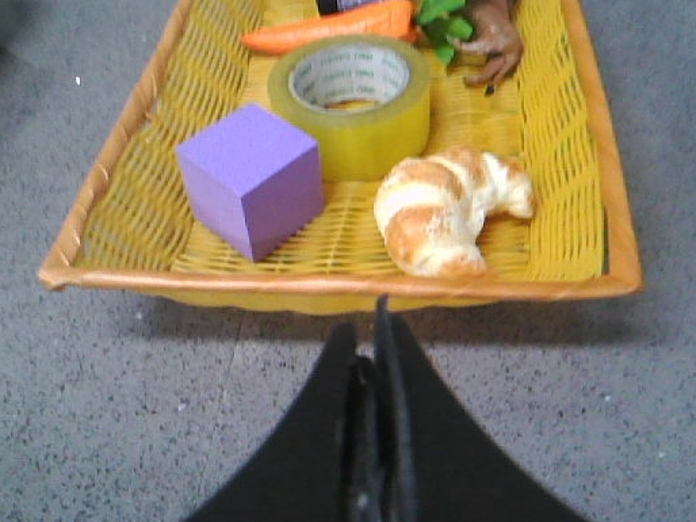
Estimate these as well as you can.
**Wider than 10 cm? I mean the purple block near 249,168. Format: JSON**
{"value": false}

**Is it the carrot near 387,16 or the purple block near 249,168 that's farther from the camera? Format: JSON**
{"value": "carrot"}

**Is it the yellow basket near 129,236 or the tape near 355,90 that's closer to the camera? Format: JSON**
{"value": "yellow basket"}

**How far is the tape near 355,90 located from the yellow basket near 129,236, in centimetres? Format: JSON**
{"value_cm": 20.5}

